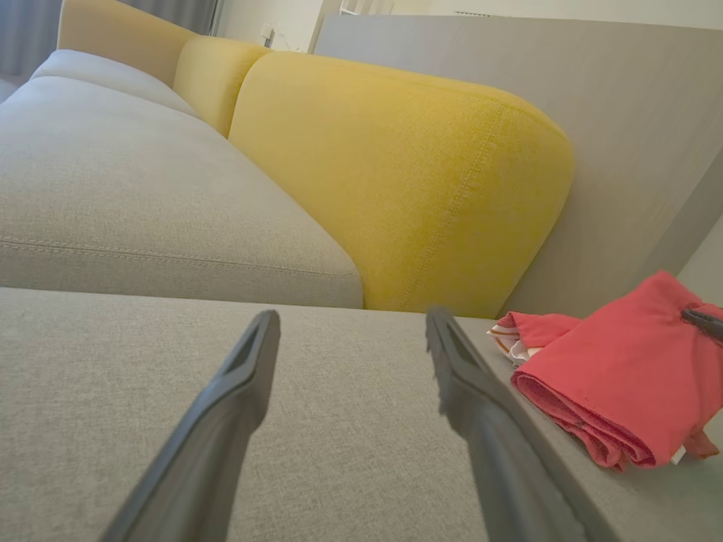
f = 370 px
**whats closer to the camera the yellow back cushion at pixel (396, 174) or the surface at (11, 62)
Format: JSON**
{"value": "yellow back cushion at pixel (396, 174)"}

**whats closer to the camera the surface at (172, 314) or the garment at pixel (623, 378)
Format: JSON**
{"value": "surface at (172, 314)"}

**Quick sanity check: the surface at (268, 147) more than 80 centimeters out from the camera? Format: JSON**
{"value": true}

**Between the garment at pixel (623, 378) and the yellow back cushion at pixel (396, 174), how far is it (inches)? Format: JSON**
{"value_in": 18}

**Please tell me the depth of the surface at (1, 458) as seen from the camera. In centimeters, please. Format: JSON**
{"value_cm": 13}

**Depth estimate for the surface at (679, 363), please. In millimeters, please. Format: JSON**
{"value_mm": 312}

